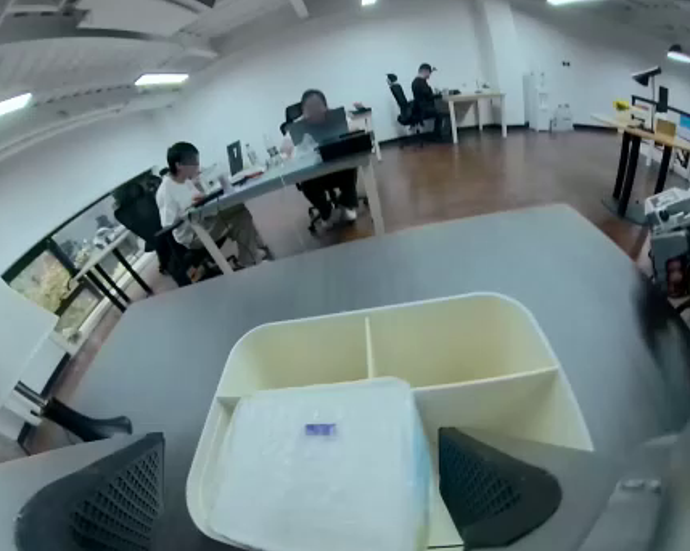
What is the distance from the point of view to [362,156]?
118.2 centimetres

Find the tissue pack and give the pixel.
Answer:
(312, 506)

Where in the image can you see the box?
(486, 376)

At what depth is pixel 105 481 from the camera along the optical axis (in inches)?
1.40

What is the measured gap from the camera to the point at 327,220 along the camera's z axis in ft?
7.375

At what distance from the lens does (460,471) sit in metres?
0.082

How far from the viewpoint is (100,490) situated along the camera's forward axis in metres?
0.032
